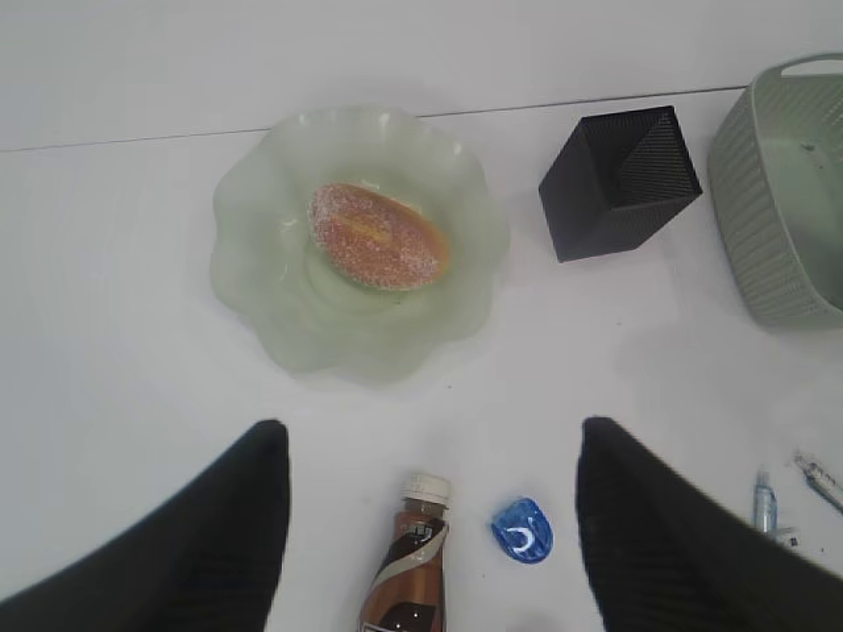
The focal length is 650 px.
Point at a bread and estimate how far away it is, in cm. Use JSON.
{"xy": [378, 236], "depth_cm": 46.5}
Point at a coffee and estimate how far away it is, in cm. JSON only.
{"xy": [412, 573], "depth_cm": 41.5}
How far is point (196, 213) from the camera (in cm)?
52.5
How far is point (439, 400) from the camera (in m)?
0.499
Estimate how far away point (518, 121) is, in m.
0.580
